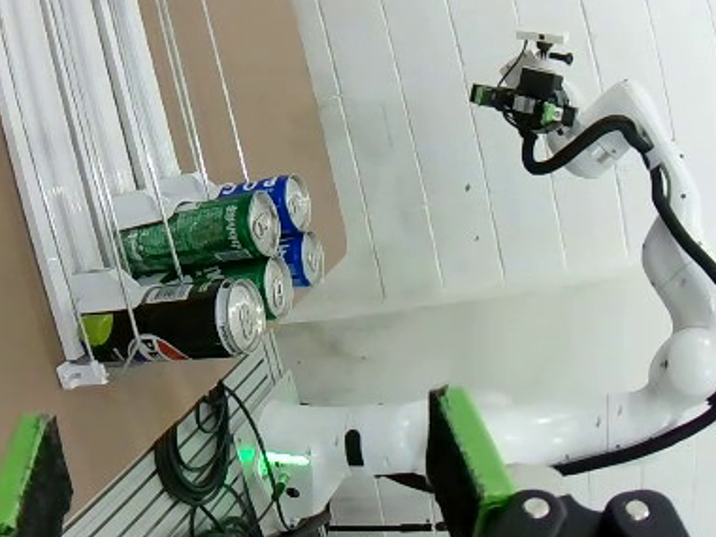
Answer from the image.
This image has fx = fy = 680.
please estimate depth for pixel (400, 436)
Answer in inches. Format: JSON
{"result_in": 38.9}

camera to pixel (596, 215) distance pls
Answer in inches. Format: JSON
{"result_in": 77.1}

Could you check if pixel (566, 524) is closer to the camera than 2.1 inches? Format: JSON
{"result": false}

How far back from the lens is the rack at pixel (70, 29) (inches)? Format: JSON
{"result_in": 20.2}

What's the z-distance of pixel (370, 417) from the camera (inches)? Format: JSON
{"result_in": 40.2}

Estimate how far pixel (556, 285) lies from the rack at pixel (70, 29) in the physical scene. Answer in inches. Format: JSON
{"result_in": 69.2}

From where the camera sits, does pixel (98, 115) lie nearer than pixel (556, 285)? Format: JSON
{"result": true}

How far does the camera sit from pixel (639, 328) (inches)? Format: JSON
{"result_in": 78.6}

